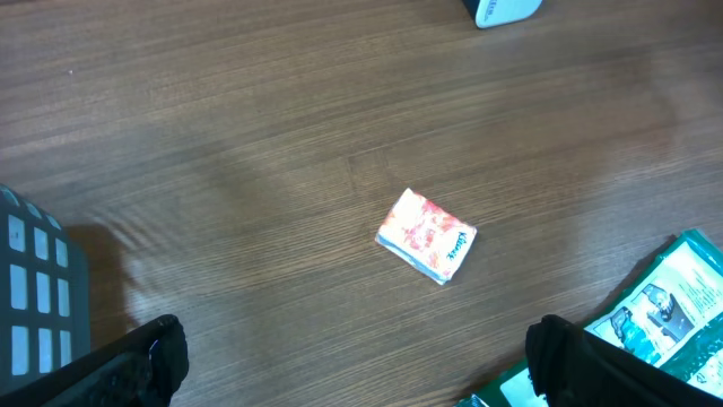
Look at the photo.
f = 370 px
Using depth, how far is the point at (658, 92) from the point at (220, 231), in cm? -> 50.6 centimeters.
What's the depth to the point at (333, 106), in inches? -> 15.2 inches.
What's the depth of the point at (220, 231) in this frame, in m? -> 0.331 meters.
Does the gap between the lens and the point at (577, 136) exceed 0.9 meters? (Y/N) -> N.
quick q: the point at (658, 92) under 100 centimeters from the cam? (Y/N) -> Y.
